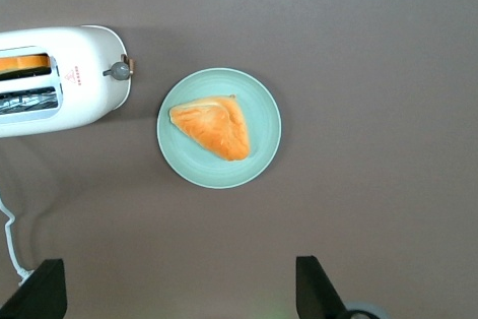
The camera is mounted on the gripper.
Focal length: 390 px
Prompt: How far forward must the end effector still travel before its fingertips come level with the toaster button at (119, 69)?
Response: roughly 35.6 cm

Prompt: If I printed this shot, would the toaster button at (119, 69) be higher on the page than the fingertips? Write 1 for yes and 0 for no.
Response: 1

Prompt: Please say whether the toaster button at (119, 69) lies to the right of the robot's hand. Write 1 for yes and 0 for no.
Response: 0

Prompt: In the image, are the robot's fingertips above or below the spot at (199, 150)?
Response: below

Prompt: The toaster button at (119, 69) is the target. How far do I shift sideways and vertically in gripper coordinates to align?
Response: left by 10.6 cm / up by 7.2 cm

